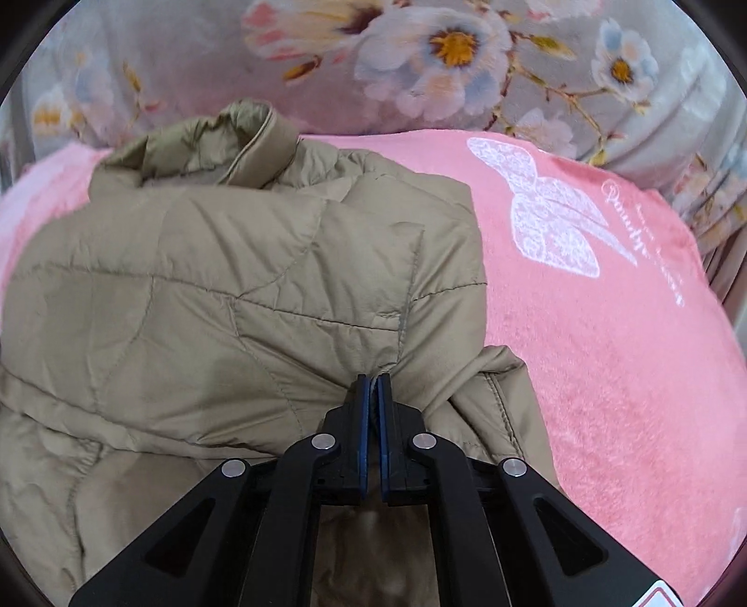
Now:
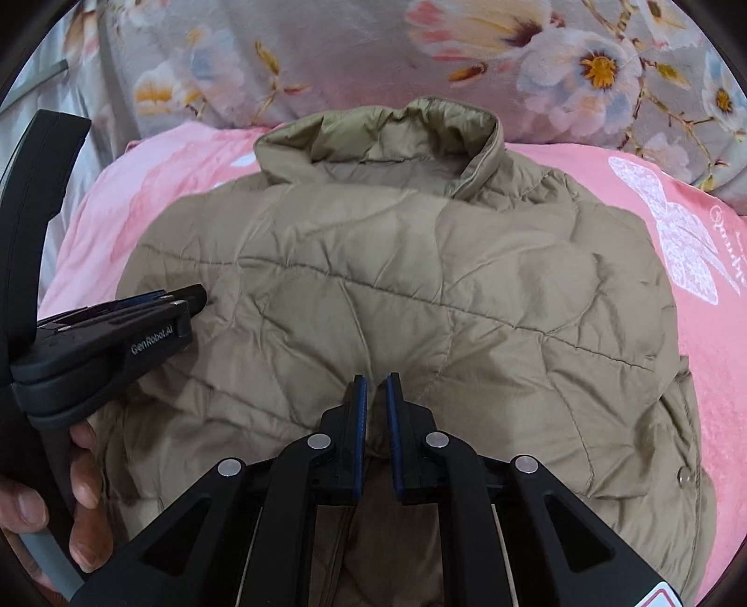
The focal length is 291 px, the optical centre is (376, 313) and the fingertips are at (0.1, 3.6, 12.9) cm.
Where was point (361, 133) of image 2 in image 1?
[180, 147]
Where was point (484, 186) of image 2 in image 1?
[275, 180]
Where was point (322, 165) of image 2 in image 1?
[150, 183]
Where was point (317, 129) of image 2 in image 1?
[144, 148]
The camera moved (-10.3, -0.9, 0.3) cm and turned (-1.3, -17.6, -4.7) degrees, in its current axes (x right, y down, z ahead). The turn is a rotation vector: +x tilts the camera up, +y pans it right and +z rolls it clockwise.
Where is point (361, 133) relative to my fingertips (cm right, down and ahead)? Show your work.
Same point in image 1: (180, 147)
Lens distortion: too large to triangulate
Depth by eye ≈ 26.0 cm
Right of the camera ≈ -1.5 cm
Down from the camera ≈ -18.7 cm
From the fingertips = (right, down, depth) − fingertips = (-1.5, -18.7, 26.0) − (0.1, 3.6, 12.9) = (-1.6, -22.3, 13.1) cm
Would the fingertips close on that exact spot? no
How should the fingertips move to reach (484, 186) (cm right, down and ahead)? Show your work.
Same point in image 1: (275, 180)
Lens distortion: too large to triangulate
Depth by eye ≈ 21.8 cm
Right of the camera ≈ 9.2 cm
Down from the camera ≈ -10.8 cm
From the fingertips = (right, down, depth) − fingertips = (9.2, -10.8, 21.8) − (0.1, 3.6, 12.9) = (9.1, -14.4, 8.9) cm
Would the fingertips close on that exact spot? no
